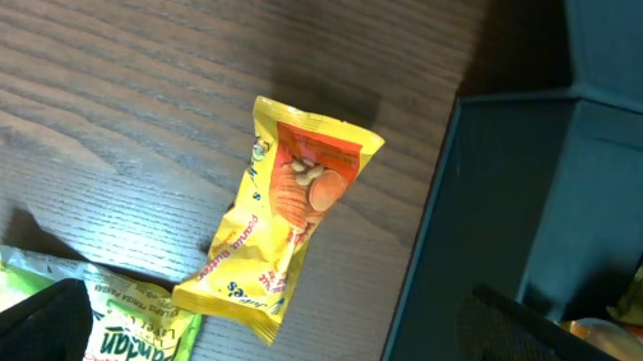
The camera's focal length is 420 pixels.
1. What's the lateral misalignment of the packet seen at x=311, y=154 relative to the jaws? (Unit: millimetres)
right: 19 millimetres
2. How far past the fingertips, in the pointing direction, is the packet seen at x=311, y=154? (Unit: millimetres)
99 millimetres
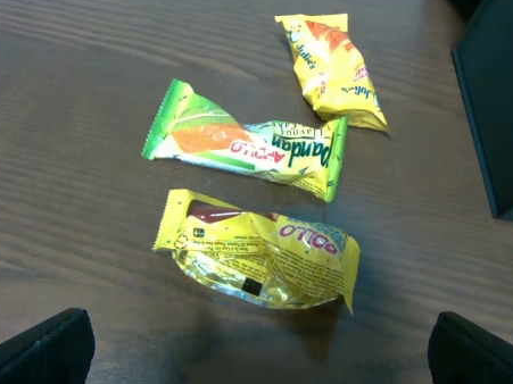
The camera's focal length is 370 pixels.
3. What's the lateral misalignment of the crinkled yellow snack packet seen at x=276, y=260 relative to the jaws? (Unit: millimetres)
right: 10 millimetres
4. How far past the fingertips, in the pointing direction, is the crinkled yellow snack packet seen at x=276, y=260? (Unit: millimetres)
82 millimetres
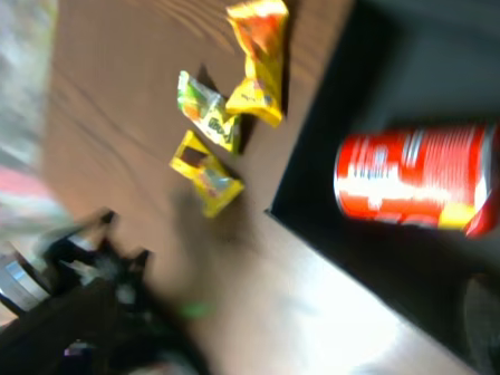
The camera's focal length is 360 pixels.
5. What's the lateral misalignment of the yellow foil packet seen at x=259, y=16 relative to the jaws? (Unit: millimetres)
left: 27 millimetres
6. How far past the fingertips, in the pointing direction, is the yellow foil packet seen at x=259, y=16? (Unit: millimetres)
322 millimetres
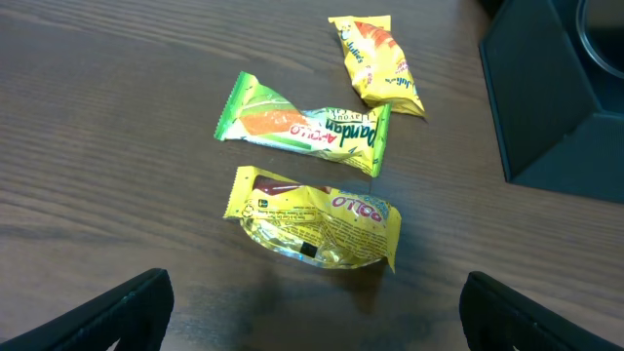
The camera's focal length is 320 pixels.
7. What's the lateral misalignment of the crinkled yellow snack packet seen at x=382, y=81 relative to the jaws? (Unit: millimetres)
right: 55 millimetres
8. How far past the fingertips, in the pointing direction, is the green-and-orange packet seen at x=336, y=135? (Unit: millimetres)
143 millimetres
